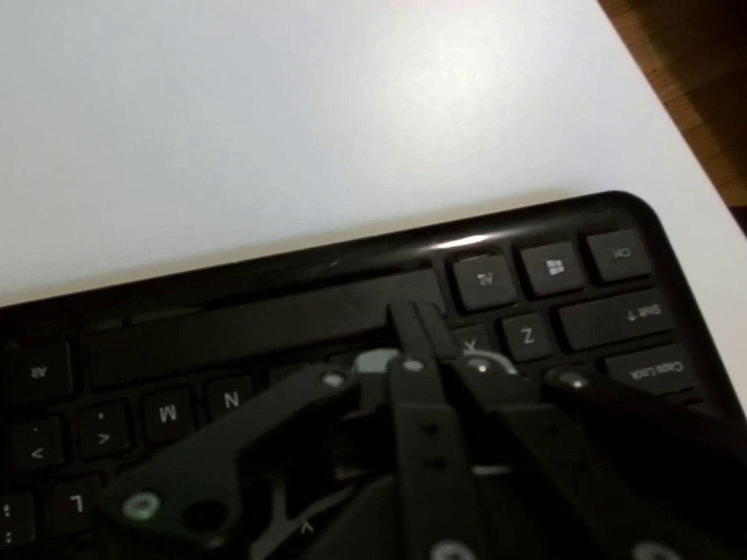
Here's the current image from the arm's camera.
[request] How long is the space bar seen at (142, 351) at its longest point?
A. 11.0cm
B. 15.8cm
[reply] A.
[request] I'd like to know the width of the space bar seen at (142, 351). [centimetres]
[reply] 1.6cm.
